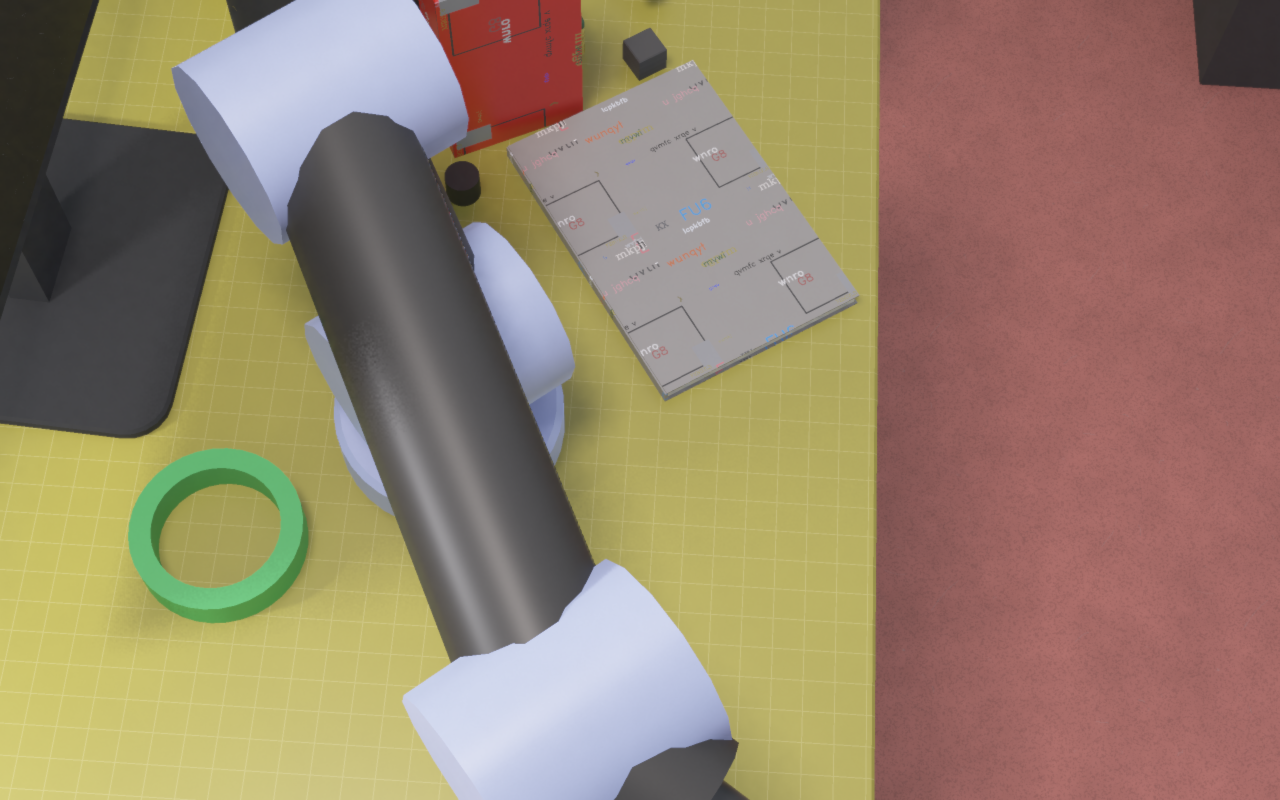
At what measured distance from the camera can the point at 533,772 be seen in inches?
33.01

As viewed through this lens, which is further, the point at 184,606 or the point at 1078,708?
the point at 1078,708

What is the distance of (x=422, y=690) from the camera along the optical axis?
87.2cm

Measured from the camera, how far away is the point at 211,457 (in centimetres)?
114.6

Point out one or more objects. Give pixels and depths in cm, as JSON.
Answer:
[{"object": "cap", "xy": [462, 183], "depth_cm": 123.9}, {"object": "book", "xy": [681, 229], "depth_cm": 123.6}]

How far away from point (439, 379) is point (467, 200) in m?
0.359

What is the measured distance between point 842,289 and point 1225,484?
995 millimetres

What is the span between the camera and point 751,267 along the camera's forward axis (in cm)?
122.5

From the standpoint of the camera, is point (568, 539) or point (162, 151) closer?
point (568, 539)

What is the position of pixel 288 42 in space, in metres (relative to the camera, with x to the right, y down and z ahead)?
(-0.175, -0.178, 0.957)

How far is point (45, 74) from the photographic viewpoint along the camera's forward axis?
1126 mm

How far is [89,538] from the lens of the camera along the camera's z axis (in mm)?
1148

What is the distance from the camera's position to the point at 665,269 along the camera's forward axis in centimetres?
122.3

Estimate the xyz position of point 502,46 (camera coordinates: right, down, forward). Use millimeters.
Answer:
(-85, -218, 1185)

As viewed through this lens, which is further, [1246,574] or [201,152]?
[1246,574]

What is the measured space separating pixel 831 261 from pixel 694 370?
0.389 feet

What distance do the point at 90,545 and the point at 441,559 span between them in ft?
1.137

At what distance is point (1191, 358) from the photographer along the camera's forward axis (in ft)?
6.989
